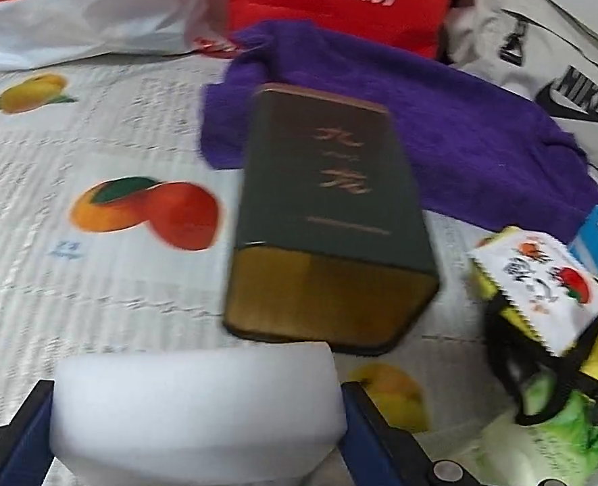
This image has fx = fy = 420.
1. How far into the scene is point (411, 90), counting from the camera (cm)? Roughly is fine.
40
2. Point (230, 158) is less than 10 cm from camera, true?
no
3. Find the depth of point (138, 386). Report lengths in cm. Roughly is fine.
9
4. Say the depth of point (310, 302). Report lengths in cm. Roughly is fine.
16
